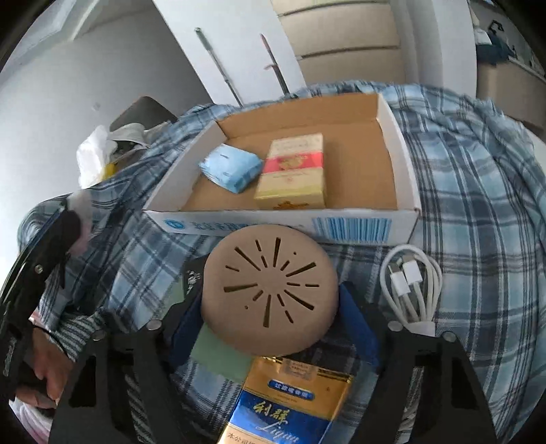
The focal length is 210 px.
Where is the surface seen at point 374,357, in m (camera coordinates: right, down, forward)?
(0.039, 0.049, 0.062)

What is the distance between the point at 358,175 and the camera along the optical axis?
175mm

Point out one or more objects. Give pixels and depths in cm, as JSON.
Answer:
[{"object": "blue tissue pack", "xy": [232, 167], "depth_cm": 20.6}, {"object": "yellow-red carton", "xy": [293, 171], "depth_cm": 17.1}, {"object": "cardboard box", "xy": [406, 171], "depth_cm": 11.6}, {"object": "blue-gold packet", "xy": [283, 406], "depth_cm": 8.0}]

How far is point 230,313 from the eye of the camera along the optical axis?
9.3 centimetres

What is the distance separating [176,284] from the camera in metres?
0.168

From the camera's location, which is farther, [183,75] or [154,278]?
[183,75]

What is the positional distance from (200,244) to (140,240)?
0.095m

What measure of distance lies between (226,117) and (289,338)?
0.293 meters

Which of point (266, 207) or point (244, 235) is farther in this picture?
point (266, 207)

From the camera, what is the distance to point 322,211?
11.7cm

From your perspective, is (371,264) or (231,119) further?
(231,119)

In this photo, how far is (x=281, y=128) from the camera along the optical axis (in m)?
0.266

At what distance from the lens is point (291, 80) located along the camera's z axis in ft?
4.049

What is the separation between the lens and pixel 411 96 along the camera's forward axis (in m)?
0.192

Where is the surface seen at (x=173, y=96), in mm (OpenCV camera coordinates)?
(-1449, -1932, 2377)

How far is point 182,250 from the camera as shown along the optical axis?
20.1 cm

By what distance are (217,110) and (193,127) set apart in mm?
75

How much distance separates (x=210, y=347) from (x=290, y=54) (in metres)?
1.584
